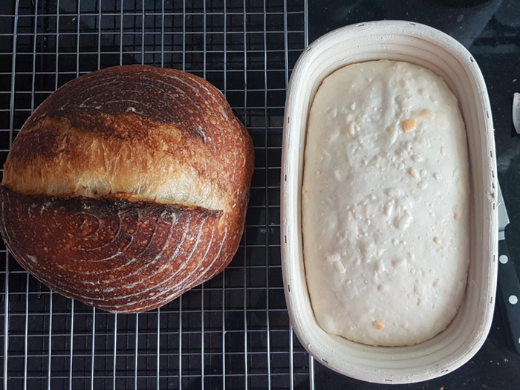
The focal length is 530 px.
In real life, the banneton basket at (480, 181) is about 10.6 inches long.
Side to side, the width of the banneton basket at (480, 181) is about 6.2 inches.
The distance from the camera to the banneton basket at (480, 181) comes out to 15.4 inches.
